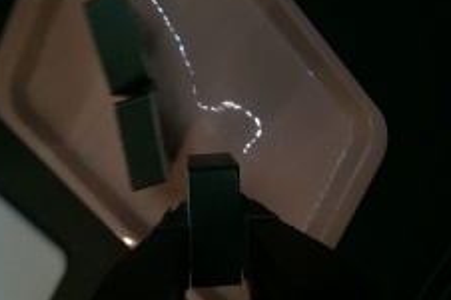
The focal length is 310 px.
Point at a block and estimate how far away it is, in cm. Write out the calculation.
Pixel: (110, 21)
Edge pixels: (99, 49), (138, 36)
Span in the image = √((138 - 99)² + (49 - 36)²) = 41 px
True span ≈ 2.0 cm
Distance from the camera = focal length · true span / span in the image = 310 · 2.0 / 41 = 15.1 cm
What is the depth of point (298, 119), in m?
0.200
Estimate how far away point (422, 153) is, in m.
0.208
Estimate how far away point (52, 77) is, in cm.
18.9
